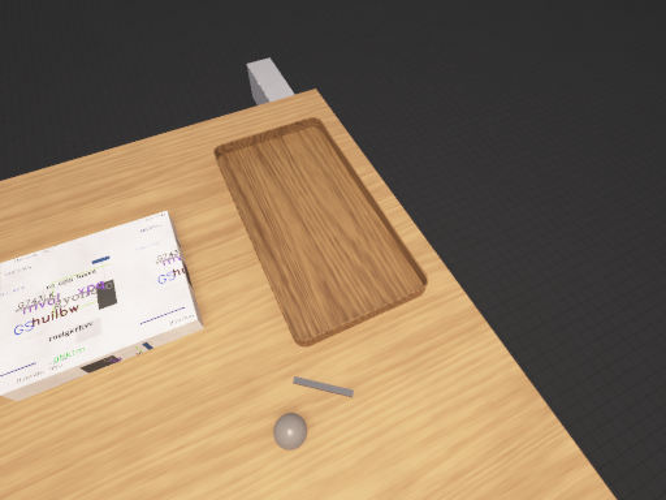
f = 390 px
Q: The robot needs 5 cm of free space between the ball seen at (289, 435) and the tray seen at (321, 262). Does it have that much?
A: Yes.
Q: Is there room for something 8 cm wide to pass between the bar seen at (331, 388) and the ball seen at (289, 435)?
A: No.
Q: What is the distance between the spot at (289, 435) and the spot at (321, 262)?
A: 25 cm.
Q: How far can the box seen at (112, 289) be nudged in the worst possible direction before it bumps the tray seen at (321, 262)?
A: 10 cm.
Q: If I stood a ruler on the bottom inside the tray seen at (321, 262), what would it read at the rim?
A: 2 cm.
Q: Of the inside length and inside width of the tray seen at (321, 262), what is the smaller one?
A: 20 cm.
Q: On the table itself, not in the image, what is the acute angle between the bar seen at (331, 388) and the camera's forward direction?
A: 78 deg.
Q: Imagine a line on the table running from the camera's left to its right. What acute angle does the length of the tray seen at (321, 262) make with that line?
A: 65 deg.
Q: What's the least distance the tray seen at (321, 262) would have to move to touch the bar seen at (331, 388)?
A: 4 cm.
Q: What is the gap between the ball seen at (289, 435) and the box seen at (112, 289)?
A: 16 cm.
